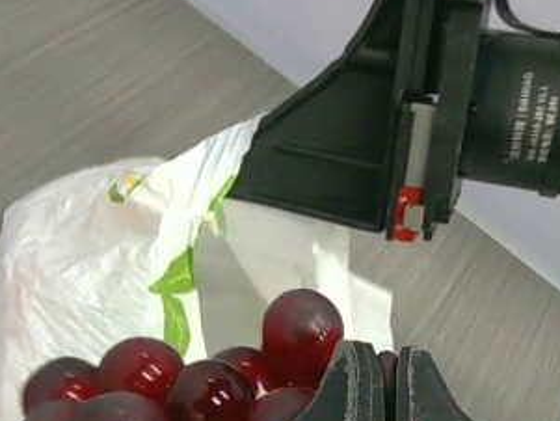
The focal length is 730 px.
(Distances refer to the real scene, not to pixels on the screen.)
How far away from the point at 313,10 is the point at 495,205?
263mm

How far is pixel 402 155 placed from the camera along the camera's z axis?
251 millimetres

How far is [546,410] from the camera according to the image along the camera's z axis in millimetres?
599

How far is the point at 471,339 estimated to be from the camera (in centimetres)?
62.1

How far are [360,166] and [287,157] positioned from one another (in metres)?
0.03

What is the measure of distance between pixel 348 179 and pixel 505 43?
0.245 feet

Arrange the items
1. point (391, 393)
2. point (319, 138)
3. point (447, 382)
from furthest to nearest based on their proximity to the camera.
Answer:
point (447, 382) → point (319, 138) → point (391, 393)

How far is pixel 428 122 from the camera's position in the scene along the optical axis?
0.806ft

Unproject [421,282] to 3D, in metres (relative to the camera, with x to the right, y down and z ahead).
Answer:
(0.126, 0.064, 0.643)

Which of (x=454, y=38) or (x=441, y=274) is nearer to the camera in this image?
(x=454, y=38)

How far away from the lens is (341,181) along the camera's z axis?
0.914 feet

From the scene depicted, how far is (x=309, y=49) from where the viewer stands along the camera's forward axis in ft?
2.52

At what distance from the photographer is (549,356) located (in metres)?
0.64

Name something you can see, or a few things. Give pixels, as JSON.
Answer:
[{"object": "bag", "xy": [88, 271]}, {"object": "grapes", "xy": [155, 412]}]

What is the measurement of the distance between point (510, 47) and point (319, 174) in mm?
84

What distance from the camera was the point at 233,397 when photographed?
16.6 centimetres

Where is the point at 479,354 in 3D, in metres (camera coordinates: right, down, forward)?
(0.173, 0.126, 0.614)
